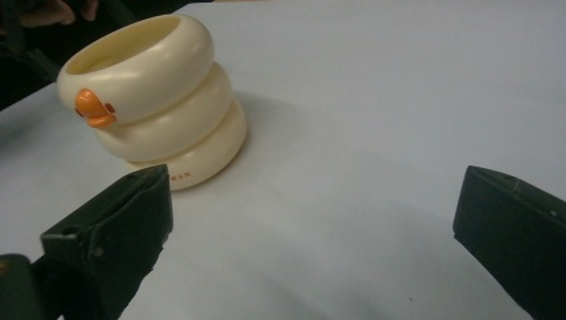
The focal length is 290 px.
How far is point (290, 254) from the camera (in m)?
0.161
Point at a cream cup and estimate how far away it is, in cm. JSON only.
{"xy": [132, 74], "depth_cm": 15.3}
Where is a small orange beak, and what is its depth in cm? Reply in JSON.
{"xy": [91, 110], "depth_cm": 15.3}
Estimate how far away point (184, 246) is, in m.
0.184
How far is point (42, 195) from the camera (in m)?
0.265
